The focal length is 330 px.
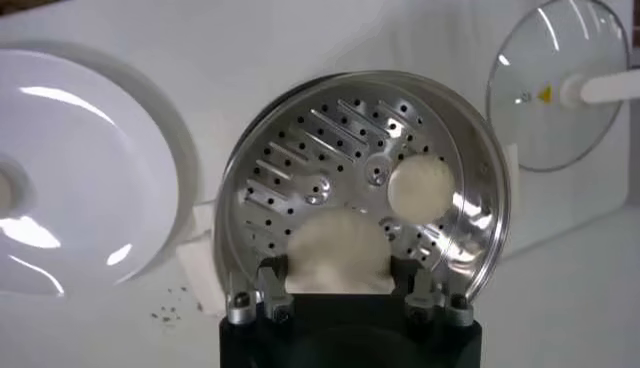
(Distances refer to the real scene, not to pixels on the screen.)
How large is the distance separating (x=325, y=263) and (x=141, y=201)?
1.155 ft

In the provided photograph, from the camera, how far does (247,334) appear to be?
13.3cm

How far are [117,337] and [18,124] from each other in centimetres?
34.1

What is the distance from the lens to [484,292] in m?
0.657

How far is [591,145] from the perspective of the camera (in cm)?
61.8

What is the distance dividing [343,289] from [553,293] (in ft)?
2.286

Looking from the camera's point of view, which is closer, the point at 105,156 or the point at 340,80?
the point at 340,80

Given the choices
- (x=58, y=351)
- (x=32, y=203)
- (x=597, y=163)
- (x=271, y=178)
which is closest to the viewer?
(x=271, y=178)

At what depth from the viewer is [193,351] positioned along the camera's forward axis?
0.553 metres

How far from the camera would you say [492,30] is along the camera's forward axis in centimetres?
51.9

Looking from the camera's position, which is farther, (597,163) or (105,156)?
(597,163)

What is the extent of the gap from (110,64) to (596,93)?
70.5 centimetres

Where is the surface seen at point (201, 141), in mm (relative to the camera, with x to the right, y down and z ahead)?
(-175, -63, 467)

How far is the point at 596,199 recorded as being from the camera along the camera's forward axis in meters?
0.666

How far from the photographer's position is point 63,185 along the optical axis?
43.9 centimetres

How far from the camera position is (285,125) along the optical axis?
33.9 centimetres

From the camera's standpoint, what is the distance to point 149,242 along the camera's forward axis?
47.2 centimetres

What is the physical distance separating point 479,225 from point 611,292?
0.638 meters

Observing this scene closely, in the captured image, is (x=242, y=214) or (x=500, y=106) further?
(x=500, y=106)

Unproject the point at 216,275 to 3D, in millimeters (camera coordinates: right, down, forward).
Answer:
(-102, 86, 311)

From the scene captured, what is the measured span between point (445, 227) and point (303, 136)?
21.1cm

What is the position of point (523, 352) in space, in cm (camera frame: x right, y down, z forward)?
(45.0, 37.6, 73.0)

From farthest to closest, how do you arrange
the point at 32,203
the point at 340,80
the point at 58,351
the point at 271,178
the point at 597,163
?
1. the point at 597,163
2. the point at 58,351
3. the point at 32,203
4. the point at 271,178
5. the point at 340,80
